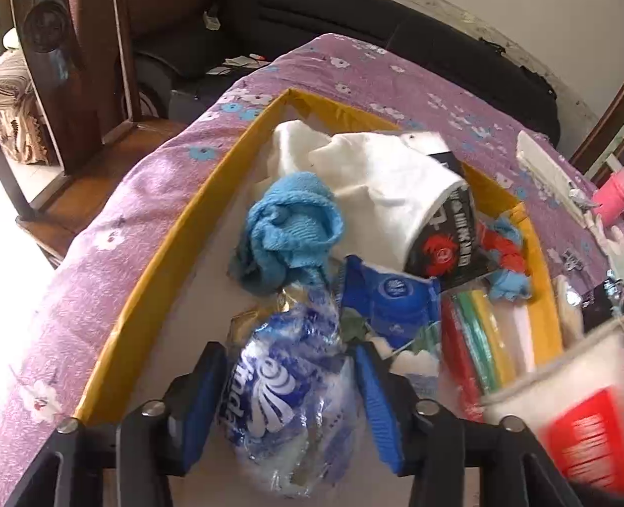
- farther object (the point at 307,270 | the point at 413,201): point at 413,201
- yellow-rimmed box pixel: 174,253
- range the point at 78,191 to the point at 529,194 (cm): 77.6
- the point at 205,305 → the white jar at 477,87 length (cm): not found
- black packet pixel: 446,234
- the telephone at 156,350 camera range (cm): no telephone visible
